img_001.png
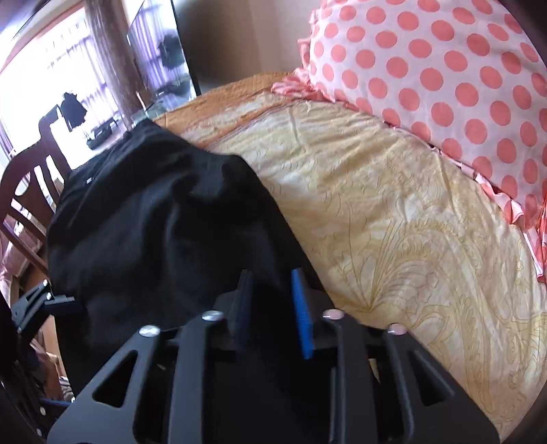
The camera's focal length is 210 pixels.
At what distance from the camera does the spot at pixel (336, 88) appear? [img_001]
About 25.9 centimetres

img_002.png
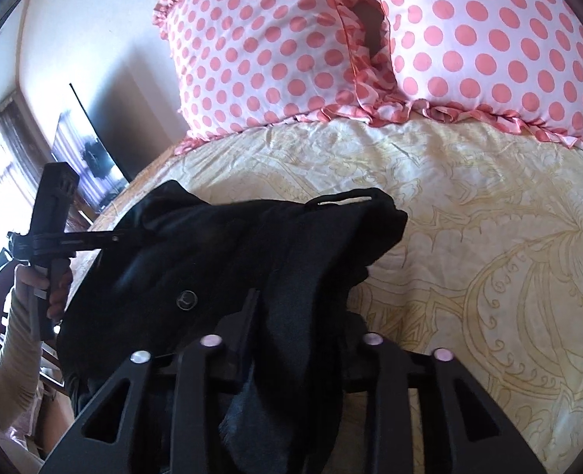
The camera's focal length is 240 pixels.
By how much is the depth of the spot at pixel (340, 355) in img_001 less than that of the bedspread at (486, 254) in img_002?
5.8 centimetres

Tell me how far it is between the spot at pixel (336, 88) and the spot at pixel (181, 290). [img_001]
About 31.9 centimetres

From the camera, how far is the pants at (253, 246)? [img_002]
About 14.8 centimetres

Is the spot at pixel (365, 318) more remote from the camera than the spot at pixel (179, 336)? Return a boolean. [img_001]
True

